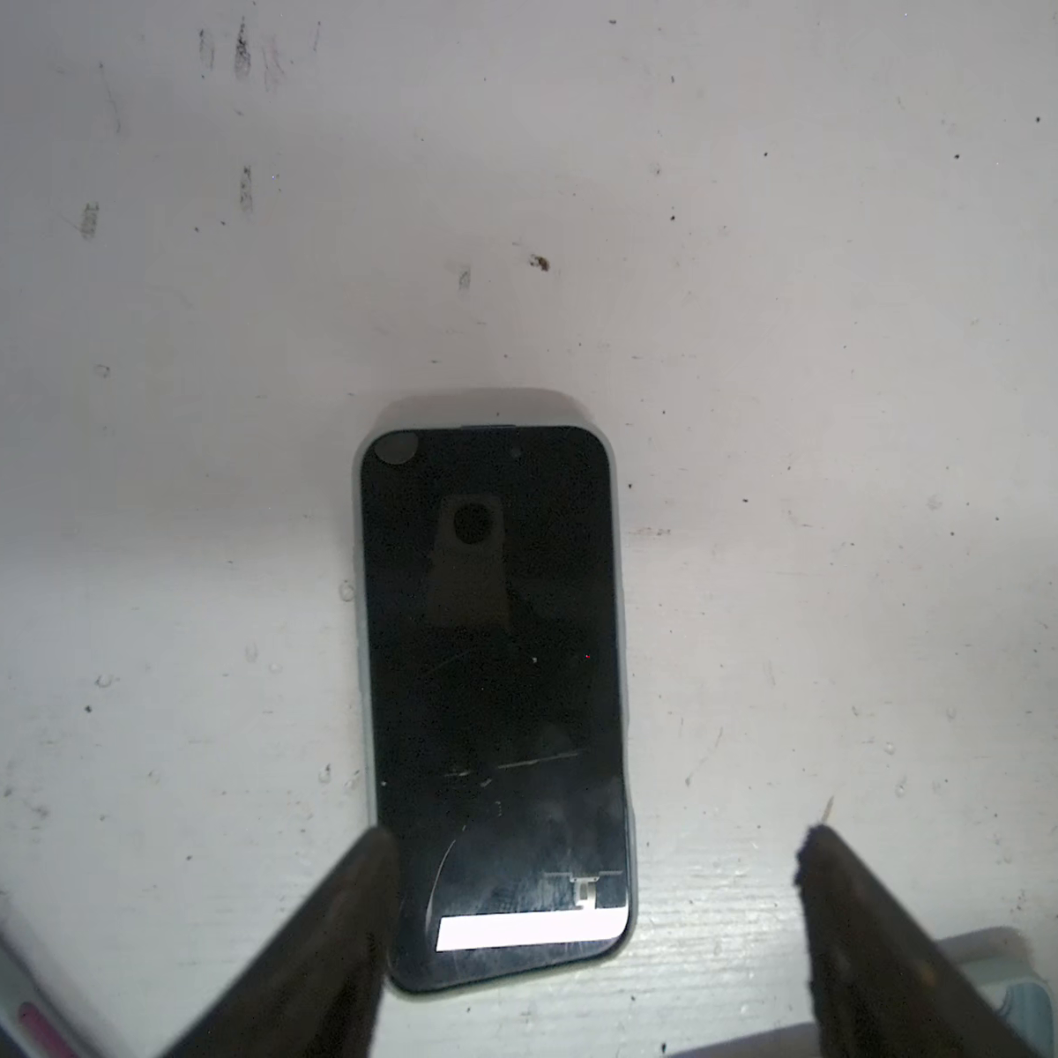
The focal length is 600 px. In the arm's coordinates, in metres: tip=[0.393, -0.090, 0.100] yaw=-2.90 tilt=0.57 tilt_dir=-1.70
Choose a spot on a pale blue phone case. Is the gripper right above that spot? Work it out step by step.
Pale blue phone case: pixel (494, 696)
Going straight down, the gripper lands at: (524, 724)
Error right in the picture ≈ -0.008 m
Error up in the picture ≈ 0.008 m
Picture right, in the arm's axes = (cos(yaw), sin(yaw)) = (cos(-2.90), sin(-2.90)) = (-0.971, -0.239)
Picture up, in the arm's axes = (-sin(yaw), cos(yaw)) = (0.239, -0.971)
Move = error right × picture right + error up × picture up = -0.008 × (-0.971, -0.239) + 0.008 × (0.239, -0.971) = (0.010, -0.006) m
Goal = tip + move = (0.393, -0.090) + (0.010, -0.006) = (0.403, -0.096) m
Distance to move = √(0.010² + (-0.006)²) = 0.012 m
Lined up (within 0.02 m)? 0.012 < 0.02, so yes
